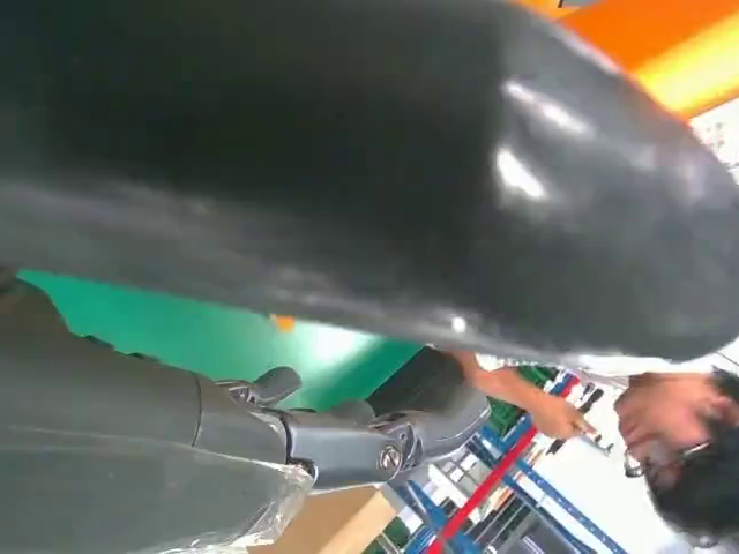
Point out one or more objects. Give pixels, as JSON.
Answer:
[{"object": "bottle", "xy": [722, 59]}]

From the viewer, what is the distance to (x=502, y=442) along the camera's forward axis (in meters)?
2.678

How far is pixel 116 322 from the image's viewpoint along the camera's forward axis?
14.12 inches

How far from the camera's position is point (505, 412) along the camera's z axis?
2.758 metres

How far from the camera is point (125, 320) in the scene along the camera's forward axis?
1.190 feet

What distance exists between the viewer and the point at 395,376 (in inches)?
32.77

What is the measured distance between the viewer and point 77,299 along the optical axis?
1.065 ft

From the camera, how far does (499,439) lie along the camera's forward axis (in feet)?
8.864
